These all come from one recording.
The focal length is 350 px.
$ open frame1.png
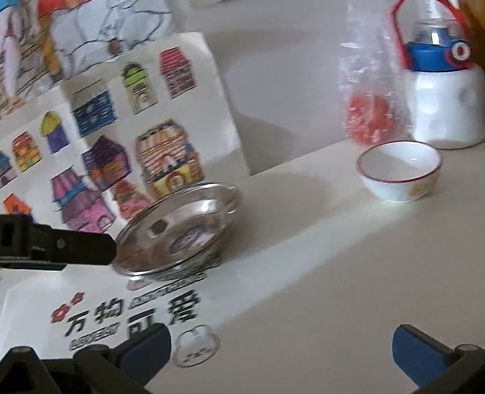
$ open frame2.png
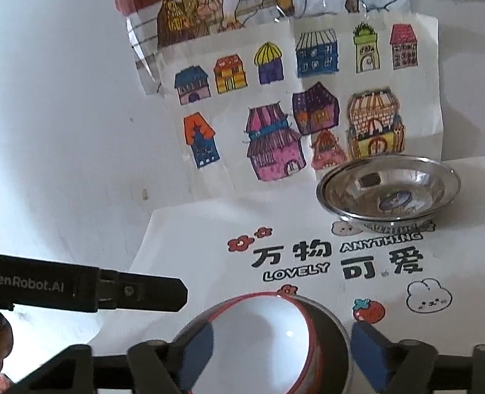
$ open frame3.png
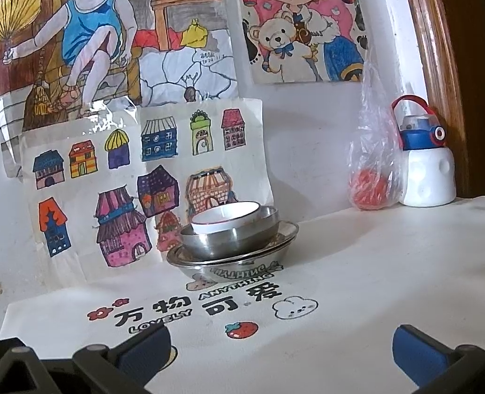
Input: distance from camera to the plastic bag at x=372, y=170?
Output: 52.9 cm
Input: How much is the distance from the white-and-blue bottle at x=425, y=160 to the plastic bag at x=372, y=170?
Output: 9.0 cm
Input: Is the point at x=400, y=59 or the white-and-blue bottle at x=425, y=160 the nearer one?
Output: the white-and-blue bottle at x=425, y=160
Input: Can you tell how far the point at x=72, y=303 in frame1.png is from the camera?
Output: 37.9 cm
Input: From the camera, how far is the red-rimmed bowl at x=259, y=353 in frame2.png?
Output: 20.4 cm
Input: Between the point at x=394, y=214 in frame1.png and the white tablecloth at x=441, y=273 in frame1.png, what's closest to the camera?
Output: the white tablecloth at x=441, y=273 in frame1.png
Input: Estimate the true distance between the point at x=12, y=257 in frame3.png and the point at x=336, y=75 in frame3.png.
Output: 61.4 cm
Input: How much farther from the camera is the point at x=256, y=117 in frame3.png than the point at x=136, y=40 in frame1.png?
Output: 15.5 cm
